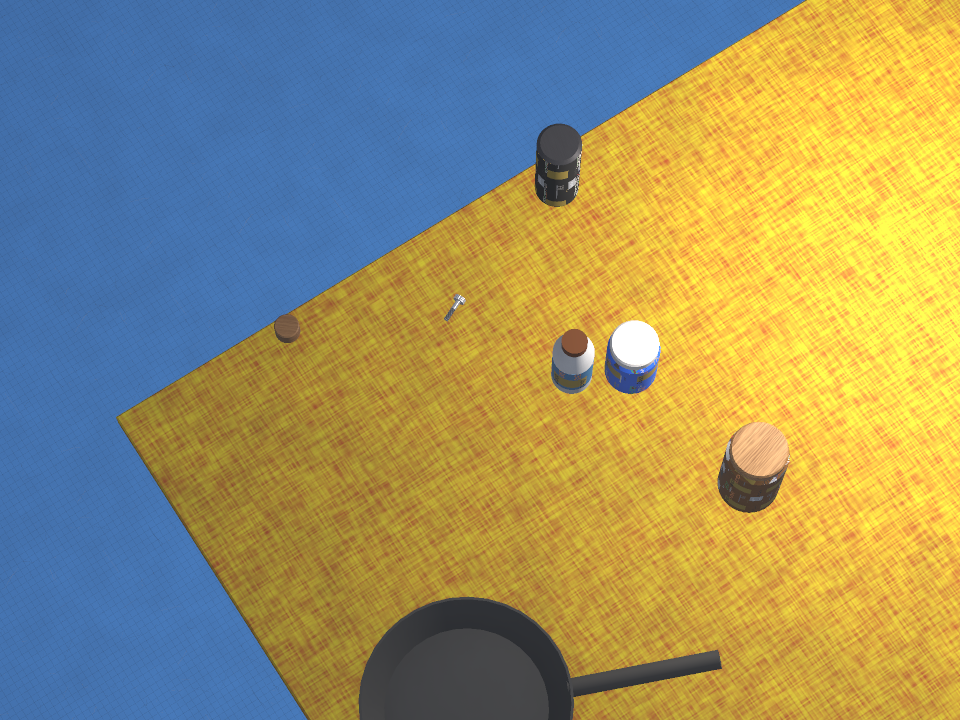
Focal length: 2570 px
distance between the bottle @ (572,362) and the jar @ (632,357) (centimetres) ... 7
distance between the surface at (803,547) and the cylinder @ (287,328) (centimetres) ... 65
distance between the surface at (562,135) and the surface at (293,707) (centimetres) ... 117
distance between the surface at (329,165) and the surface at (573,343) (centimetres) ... 123
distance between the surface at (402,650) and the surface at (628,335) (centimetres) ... 44
